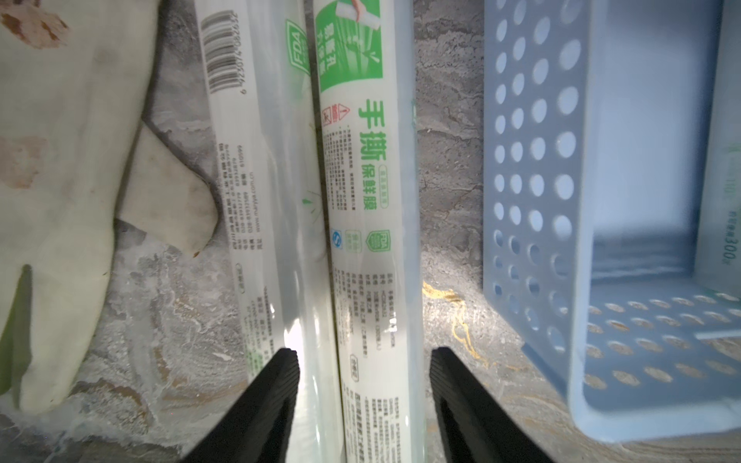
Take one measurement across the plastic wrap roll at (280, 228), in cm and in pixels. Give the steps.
Real size ≈ 4.2 cm
Edge pixels: (229, 235), (323, 223)
Size in pixels = sqrt((323 - 229)^2 + (235 - 223)^2) = 95 px
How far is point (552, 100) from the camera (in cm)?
9.6
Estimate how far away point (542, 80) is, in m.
0.102
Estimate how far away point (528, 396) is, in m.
0.185
